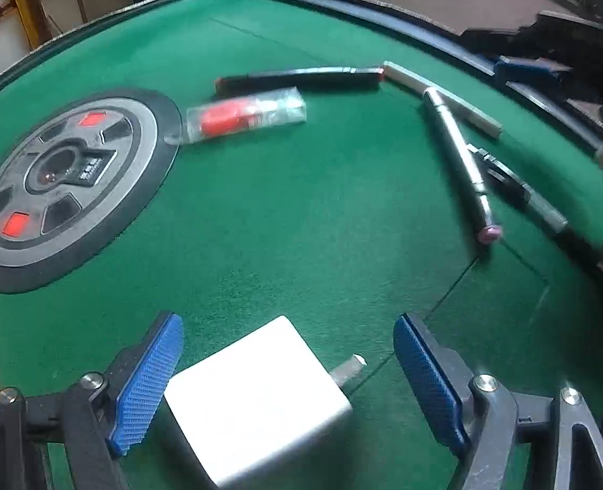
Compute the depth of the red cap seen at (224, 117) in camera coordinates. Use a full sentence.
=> The estimated depth of the red cap seen at (224, 117) from the camera is 219 millimeters.
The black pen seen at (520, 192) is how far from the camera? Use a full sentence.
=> Looking through the camera, the black pen seen at (520, 192) is about 189 millimeters away.
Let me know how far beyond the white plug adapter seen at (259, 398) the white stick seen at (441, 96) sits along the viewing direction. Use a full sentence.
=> Along the optical axis, the white stick seen at (441, 96) is offset behind the white plug adapter seen at (259, 398) by 114 millimeters.
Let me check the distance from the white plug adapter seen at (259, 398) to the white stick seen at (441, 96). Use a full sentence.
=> Between the white plug adapter seen at (259, 398) and the white stick seen at (441, 96), the distance is 263 millimeters.
